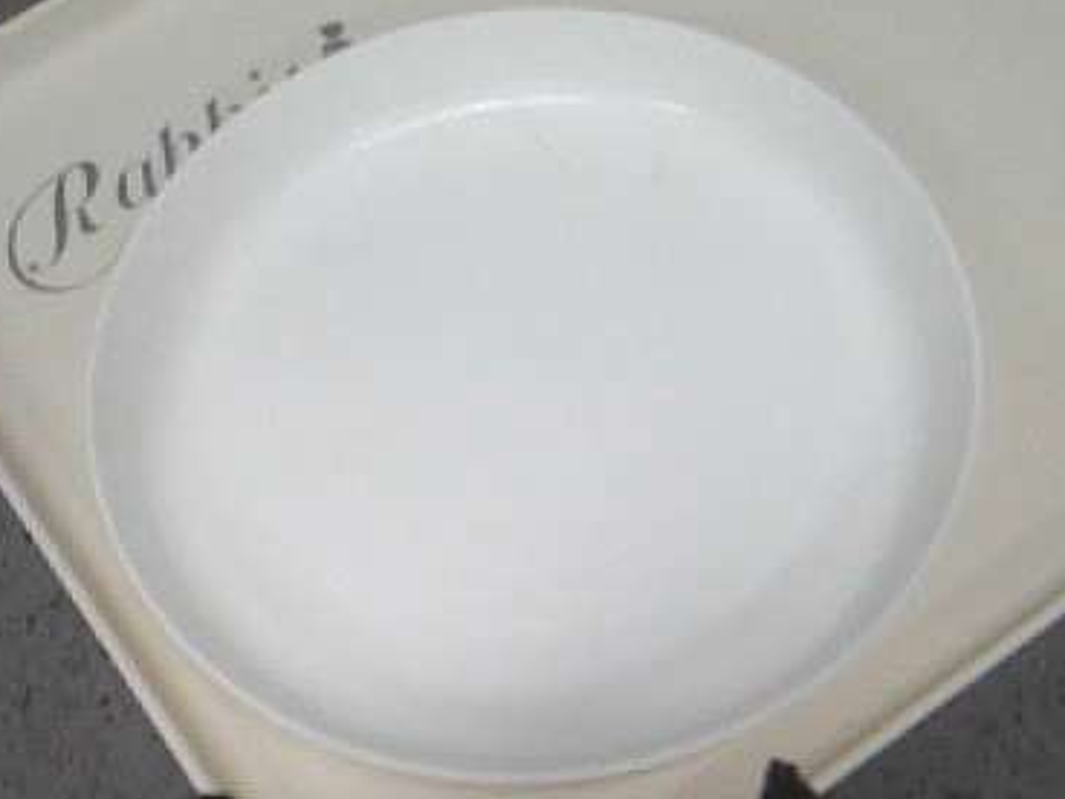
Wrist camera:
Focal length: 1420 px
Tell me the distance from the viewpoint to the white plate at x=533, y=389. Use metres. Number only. 0.31
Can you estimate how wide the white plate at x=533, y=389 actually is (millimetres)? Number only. 184
